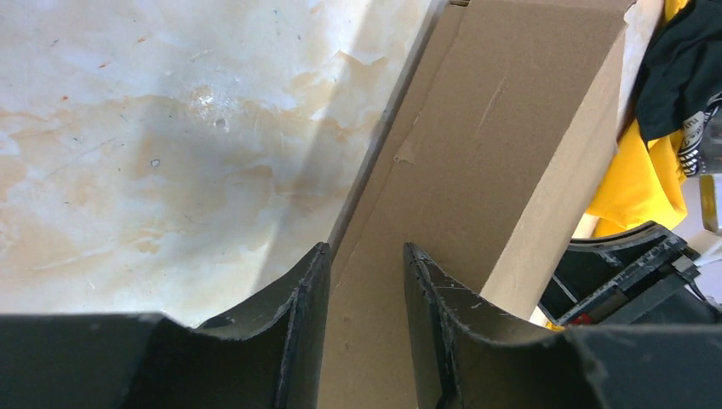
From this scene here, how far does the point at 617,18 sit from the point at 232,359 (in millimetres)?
156

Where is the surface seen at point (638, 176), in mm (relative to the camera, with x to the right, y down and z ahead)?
(355, -36, 474)

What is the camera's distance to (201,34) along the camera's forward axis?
109 mm

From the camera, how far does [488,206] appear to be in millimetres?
140

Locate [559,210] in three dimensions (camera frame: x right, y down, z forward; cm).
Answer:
(9.7, 0.3, 18.5)

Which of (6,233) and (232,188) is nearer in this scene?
(6,233)

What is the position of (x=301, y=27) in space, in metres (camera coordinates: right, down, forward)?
(-0.023, -0.063, 0.131)

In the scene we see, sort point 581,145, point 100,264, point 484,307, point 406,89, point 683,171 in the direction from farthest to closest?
point 683,171 → point 406,89 → point 581,145 → point 100,264 → point 484,307

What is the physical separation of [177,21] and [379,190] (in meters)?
0.094

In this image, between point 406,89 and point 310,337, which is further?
point 406,89

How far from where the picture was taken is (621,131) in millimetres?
495

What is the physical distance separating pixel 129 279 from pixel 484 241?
12.6 centimetres

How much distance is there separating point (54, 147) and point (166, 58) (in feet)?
0.125

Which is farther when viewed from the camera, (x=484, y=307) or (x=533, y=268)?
(x=533, y=268)

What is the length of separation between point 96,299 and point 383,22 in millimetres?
148

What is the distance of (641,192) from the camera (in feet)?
1.549

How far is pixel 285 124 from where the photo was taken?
14.1 centimetres

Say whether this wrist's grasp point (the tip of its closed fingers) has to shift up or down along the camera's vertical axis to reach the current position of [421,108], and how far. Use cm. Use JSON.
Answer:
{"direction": "up", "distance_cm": 6.0}

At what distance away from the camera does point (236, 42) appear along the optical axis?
0.384ft

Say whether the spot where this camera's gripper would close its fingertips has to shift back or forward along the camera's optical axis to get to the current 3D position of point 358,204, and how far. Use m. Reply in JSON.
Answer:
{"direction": "forward", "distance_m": 0.019}

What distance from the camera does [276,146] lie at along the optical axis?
142 millimetres

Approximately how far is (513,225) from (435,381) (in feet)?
0.243

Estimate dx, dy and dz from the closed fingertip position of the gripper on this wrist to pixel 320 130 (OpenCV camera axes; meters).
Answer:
(-0.019, -0.050, 0.004)

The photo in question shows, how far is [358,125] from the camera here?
16.7 cm

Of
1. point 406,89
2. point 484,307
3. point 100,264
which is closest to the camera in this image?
point 484,307

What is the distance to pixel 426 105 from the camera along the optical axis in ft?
0.508

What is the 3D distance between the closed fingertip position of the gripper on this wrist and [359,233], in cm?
1.4
